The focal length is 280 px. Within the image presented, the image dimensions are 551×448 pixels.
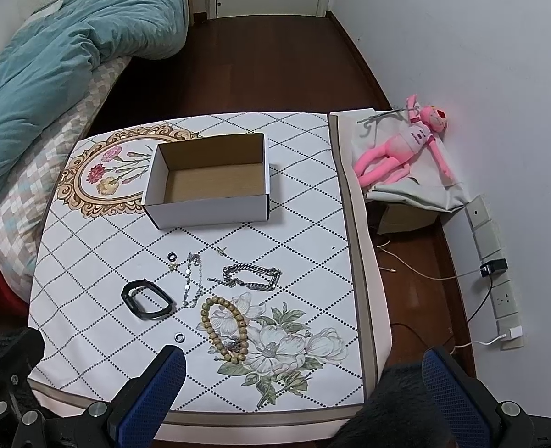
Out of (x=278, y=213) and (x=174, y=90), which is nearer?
(x=278, y=213)

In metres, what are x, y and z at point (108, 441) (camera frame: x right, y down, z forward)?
(-0.047, 0.054, 0.049)

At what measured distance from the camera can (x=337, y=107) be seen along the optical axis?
122.5 cm

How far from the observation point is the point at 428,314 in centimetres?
78.5

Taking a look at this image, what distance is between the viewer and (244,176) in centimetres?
46.7

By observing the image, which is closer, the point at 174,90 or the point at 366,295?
the point at 366,295

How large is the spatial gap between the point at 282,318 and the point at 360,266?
14.0cm

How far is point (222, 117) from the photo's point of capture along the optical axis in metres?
0.54

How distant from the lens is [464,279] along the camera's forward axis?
0.72 metres

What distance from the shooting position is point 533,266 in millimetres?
452

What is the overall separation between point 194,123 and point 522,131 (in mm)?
729

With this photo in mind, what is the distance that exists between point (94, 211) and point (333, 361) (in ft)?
1.52

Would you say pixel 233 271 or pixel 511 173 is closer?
pixel 233 271

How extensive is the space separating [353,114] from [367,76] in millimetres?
660

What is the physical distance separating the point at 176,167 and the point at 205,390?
0.36 m

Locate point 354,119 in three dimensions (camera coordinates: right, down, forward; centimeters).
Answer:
(24.5, -34.5, 85.9)

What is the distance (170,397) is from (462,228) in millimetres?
889

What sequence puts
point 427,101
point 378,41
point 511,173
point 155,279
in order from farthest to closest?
point 378,41
point 427,101
point 511,173
point 155,279

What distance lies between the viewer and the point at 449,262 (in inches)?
31.34

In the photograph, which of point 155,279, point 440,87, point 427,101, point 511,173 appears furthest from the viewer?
point 427,101

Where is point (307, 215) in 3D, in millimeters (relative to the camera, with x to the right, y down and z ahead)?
(49, -13, 439)

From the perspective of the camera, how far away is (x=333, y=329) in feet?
1.17

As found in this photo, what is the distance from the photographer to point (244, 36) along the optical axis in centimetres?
158.4
